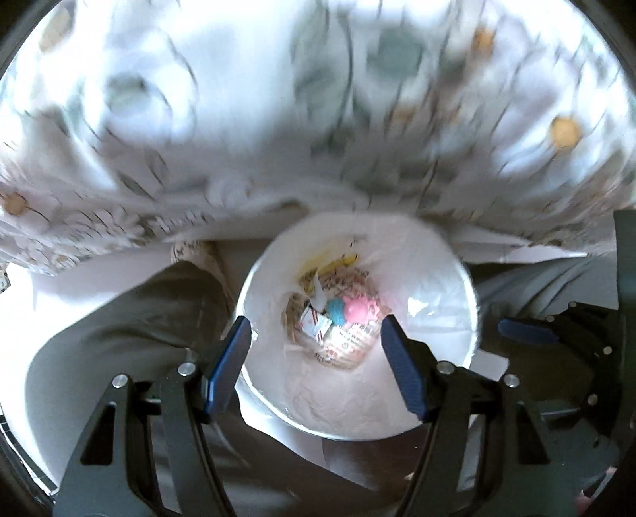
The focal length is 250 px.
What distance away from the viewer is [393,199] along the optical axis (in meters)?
0.124

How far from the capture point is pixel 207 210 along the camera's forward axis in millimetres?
136

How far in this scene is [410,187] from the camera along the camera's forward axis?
0.110 meters

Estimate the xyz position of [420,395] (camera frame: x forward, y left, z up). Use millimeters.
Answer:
(65, -34, -44)

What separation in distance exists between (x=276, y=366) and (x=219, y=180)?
9.33 inches

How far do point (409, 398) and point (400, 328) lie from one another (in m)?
0.036

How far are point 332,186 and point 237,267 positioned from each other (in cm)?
43.1

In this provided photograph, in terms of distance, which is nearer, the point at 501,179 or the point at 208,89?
the point at 208,89

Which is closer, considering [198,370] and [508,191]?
[198,370]

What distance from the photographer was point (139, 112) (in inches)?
2.15

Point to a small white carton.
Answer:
[314,322]

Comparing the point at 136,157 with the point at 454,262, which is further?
the point at 454,262

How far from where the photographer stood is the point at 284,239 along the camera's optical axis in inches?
9.50

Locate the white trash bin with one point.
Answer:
(469, 302)

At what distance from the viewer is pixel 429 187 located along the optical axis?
0.108 metres

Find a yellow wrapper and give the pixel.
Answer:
(338, 263)

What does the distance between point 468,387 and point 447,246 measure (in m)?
0.204

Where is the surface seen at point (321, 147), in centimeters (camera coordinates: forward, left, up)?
(7.9, -0.2, 3.9)

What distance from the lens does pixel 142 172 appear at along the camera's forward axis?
0.261 feet

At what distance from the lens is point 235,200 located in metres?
0.118
